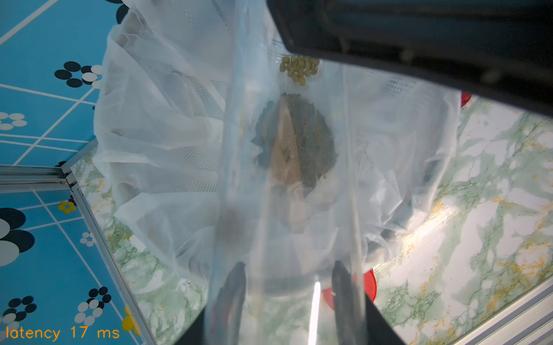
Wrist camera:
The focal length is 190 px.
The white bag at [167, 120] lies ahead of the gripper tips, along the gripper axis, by 10.9 cm.
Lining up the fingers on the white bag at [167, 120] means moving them 10.6 cm left and 4.1 cm up.
